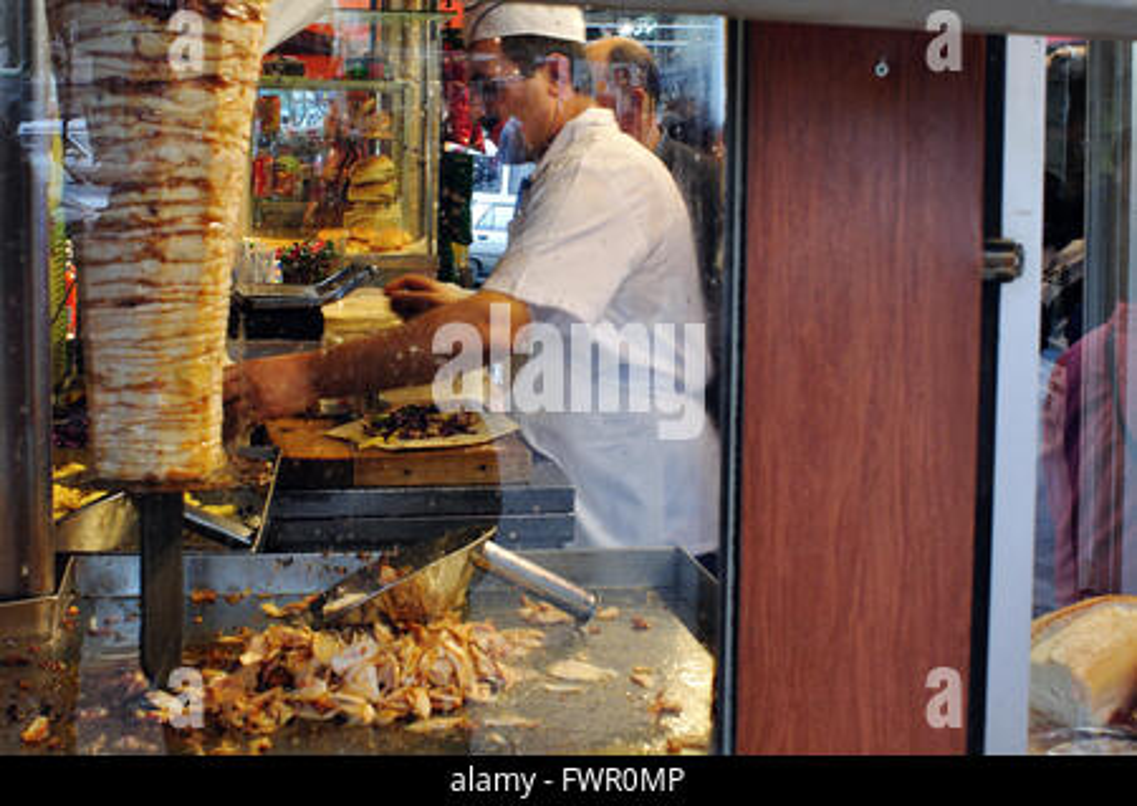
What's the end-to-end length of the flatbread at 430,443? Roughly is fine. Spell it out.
twenty-eight centimetres

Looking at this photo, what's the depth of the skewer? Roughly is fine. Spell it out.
two hundred sixty-four centimetres

